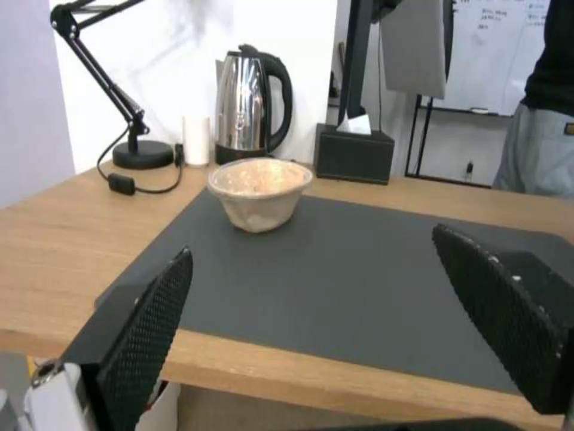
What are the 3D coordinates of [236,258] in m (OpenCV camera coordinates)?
(-0.073, 0.041, 0.431)

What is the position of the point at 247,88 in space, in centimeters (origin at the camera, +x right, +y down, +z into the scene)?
(-9.9, -25.0, 73.9)

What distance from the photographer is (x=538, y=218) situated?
2.301ft

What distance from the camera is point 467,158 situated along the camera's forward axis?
109.68 inches

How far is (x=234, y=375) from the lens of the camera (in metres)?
0.27

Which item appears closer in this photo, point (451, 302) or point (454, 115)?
point (451, 302)

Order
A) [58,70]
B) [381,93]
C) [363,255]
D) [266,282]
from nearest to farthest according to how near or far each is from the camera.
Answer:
[266,282] → [363,255] → [58,70] → [381,93]

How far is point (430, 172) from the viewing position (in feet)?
9.56

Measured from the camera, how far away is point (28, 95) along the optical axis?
85.6 cm

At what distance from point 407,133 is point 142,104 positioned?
2.40 metres

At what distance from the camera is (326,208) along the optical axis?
2.036ft

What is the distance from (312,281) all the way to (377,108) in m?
2.67

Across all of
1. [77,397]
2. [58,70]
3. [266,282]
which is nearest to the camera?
[77,397]

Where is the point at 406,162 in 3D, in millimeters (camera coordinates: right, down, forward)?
(1142, -415, 2790)

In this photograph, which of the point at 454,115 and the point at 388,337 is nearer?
the point at 388,337

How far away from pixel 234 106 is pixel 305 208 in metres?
0.30

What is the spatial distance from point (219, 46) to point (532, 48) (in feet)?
8.75

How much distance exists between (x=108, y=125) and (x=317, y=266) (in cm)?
86.5

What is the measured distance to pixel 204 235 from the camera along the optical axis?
18.73 inches

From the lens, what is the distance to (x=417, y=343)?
328mm

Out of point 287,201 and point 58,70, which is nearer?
point 287,201

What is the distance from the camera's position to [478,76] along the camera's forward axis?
243.4 centimetres

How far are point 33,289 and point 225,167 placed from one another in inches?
11.80
